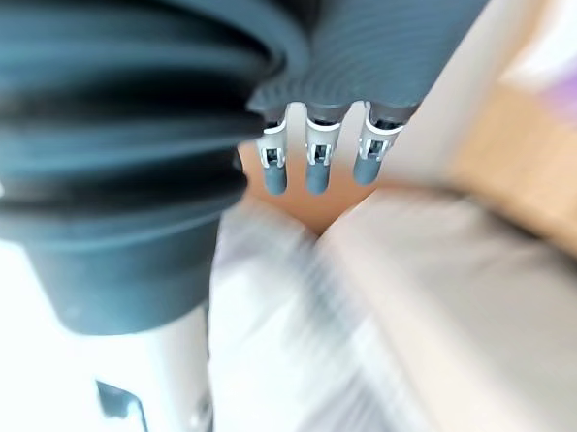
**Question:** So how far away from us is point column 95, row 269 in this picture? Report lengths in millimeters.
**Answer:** around 62 mm

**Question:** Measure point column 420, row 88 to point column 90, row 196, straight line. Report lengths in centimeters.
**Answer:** around 8.6 cm

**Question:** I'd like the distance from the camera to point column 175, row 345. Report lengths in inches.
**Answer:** around 3.1 in

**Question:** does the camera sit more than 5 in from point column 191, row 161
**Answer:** no

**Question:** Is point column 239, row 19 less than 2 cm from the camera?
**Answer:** no

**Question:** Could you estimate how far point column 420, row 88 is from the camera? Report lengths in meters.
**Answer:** around 0.085 m

